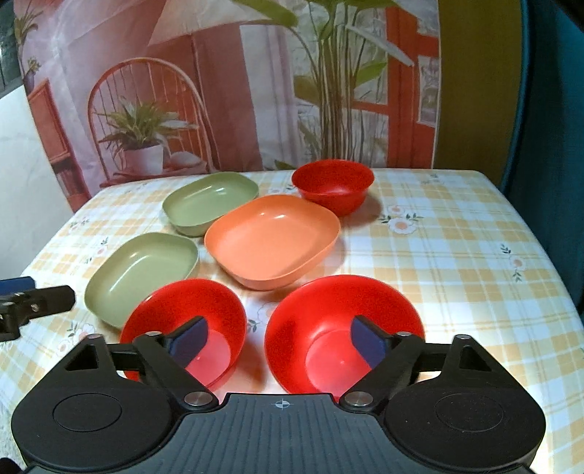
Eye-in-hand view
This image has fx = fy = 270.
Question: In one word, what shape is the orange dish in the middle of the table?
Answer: Oval

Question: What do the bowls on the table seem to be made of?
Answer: Probably plastic

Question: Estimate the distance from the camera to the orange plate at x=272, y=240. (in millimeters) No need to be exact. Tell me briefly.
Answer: 352 millimetres from the camera.

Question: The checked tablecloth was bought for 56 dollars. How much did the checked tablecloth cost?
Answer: The checked tablecloth cost 56 dollars.

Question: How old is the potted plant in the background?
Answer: I can't tell the plant's age from what I see.

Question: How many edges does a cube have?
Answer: A cube has 12 edges.

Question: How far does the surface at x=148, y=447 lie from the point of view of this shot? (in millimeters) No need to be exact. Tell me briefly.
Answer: About 38 millimetres.

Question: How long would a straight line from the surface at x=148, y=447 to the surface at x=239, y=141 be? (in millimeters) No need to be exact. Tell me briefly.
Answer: Around 640 millimetres, point to point.

